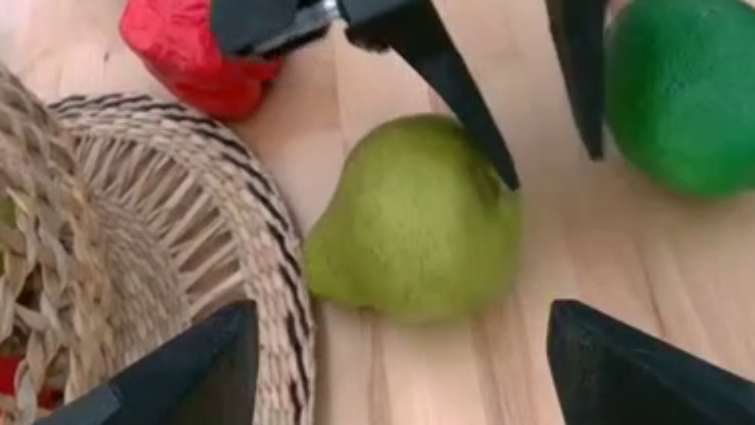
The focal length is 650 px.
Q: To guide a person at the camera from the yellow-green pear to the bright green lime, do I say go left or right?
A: right
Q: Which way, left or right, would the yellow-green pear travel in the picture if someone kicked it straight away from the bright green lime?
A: left
